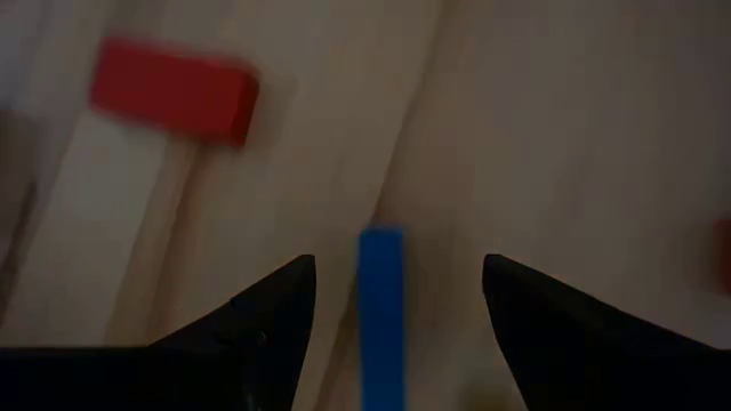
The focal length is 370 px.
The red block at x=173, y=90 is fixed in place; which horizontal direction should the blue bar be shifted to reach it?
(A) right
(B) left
B
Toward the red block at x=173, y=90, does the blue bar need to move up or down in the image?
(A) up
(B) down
A
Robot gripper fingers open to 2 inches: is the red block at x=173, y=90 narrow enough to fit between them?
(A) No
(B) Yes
B
